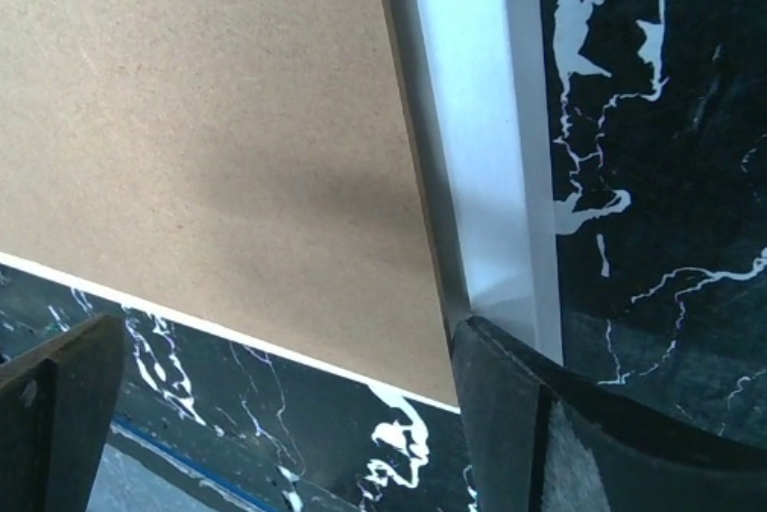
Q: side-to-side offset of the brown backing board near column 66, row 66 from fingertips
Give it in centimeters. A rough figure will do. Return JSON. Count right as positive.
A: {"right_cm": -6}
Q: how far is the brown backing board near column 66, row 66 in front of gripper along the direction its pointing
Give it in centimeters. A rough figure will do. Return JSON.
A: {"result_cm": 7}
